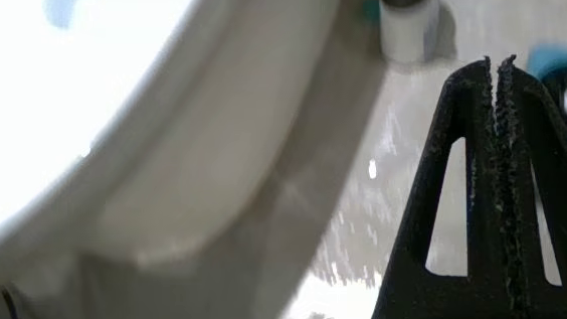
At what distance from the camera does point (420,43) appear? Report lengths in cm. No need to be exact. Point (420,43) sits about 69 cm away.
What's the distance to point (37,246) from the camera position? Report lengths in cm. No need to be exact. Depth: 38 cm.
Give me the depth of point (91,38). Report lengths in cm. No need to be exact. Somewhere near 36 cm.
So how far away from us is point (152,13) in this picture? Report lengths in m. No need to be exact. Somewhere near 0.36 m.
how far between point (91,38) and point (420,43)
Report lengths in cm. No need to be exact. About 41 cm.
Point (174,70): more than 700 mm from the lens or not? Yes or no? No
